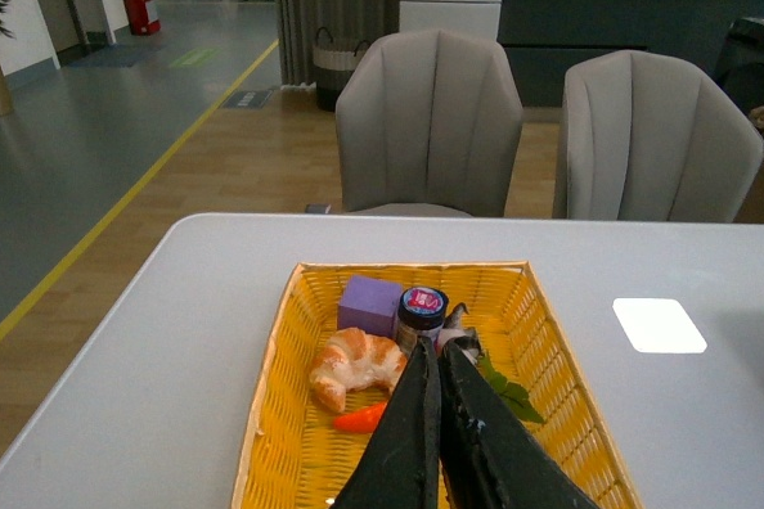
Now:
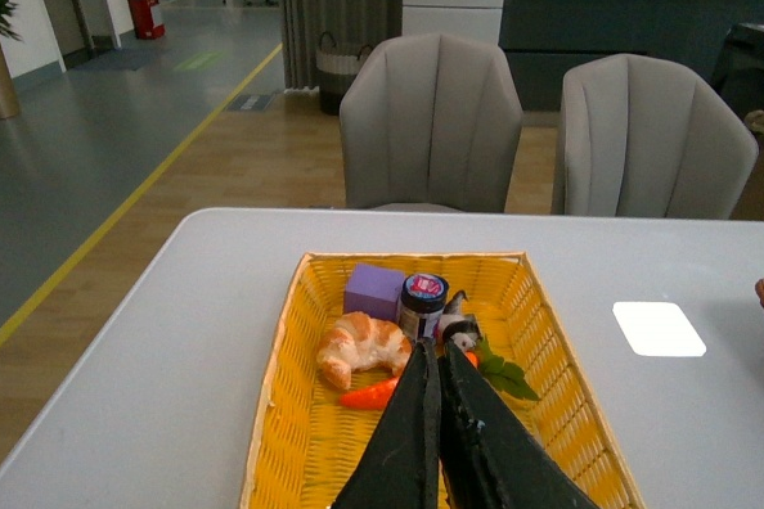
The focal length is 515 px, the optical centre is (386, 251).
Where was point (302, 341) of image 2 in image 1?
[294, 359]
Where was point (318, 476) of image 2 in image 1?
[310, 508]
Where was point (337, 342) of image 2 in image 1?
[331, 362]
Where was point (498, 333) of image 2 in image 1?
[500, 348]
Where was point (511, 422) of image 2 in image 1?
on the gripper
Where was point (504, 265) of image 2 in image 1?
[506, 275]
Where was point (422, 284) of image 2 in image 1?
[420, 299]
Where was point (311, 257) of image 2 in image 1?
[304, 268]
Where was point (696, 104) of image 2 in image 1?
[701, 101]
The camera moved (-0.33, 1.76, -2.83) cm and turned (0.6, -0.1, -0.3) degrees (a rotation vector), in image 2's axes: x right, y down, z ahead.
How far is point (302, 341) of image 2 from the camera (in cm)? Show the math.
In image 1: (294, 359)
Lens distortion: small
Corrected for the turn = (294, 359) rotated by (-0.6, 0.1, 0.3) degrees = (294, 364)
Shift in y = 364 - 341 = 23 px
Pixels from centre = 364 - 251 = 113 px
Depth = (focal length * move down - pixels from centre * move ahead) / shift = (515 * 1.76 - 113 * (-2.83)) / 23 = (906.4 - (-319.79)) / 23 = 1226.19 / 23 = 53.3 cm
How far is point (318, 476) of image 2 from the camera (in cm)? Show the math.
In image 1: (310, 508)
Lens distortion: small
Corrected for the turn = (310, 508) rotated by (-0.6, 0.1, 0.3) degrees = (309, 514)
Shift in y = 514 - 476 = 38 px
Pixels from centre = 514 - 251 = 263 px
Depth = (focal length * move down - pixels from centre * move ahead) / shift = (515 * 1.76 - 263 * (-2.83)) / 38 = (906.4 - (-744.29)) / 38 = 1650.69 / 38 = 43.4 cm
